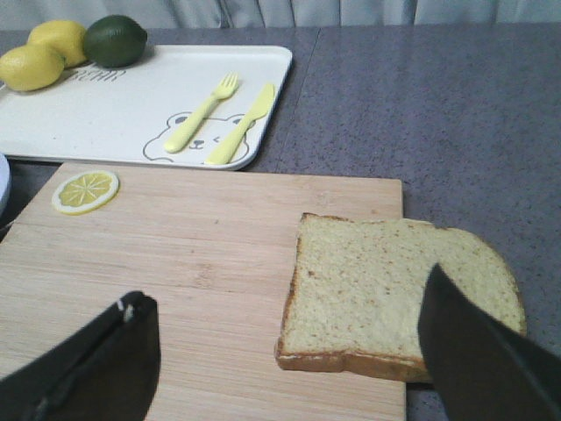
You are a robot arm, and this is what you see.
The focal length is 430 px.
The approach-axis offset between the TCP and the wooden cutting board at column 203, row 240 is 21.1 cm.
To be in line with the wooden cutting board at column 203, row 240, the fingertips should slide 6.3 cm to the left.
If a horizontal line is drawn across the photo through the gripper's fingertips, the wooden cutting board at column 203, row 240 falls above it.
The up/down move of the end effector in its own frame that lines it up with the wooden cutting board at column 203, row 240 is 7.9 cm down.
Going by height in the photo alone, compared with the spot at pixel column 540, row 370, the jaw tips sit higher.
